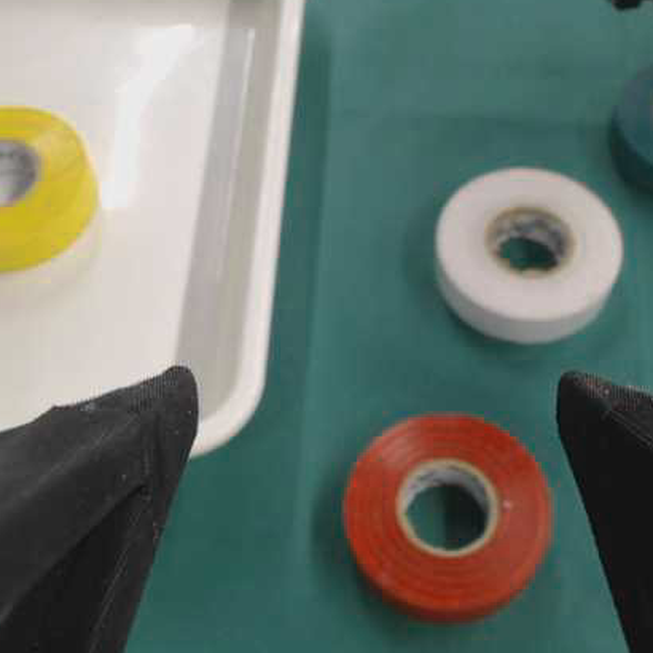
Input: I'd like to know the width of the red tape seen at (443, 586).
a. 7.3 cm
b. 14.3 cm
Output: a
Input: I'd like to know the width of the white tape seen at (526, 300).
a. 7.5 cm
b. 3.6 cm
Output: a
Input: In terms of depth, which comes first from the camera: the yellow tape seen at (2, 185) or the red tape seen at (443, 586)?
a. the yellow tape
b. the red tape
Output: b
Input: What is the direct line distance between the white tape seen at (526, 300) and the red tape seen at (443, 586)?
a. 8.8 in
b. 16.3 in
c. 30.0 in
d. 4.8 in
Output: d
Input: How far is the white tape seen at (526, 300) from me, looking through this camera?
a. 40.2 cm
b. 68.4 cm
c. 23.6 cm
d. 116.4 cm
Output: a
